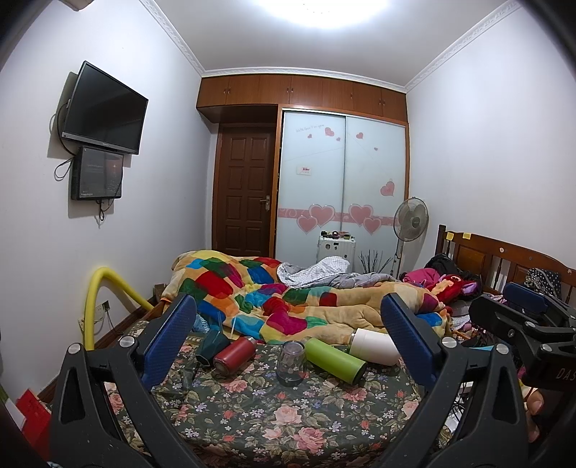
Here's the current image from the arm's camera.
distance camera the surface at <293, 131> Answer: 233.9cm
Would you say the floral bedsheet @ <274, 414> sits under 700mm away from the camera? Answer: yes
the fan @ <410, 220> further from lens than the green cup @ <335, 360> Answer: yes
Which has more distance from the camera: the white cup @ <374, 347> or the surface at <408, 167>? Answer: the surface at <408, 167>
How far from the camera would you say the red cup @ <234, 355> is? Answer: 46.6cm
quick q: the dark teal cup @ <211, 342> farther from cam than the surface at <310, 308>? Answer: no
